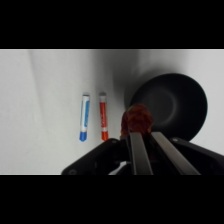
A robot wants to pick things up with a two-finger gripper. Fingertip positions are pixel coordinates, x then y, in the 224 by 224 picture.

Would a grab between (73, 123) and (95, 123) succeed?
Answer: Yes

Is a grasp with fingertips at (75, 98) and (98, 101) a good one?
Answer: No

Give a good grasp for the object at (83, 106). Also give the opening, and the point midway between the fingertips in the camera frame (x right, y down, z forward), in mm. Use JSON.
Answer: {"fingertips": [[76, 117], [92, 119]], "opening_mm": 40, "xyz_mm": [-72, 14, 314]}

